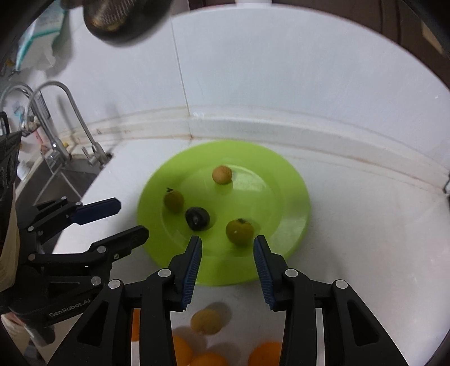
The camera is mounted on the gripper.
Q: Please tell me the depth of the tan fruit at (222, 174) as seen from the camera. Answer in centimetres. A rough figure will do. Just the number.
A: 23
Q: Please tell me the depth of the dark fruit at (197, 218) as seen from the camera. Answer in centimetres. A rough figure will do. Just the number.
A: 19
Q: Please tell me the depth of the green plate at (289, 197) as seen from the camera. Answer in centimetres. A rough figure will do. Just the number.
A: 21
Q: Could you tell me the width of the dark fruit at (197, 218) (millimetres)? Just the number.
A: 28
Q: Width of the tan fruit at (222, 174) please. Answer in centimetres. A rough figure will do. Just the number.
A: 3
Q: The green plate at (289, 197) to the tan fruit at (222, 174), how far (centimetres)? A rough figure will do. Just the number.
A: 9
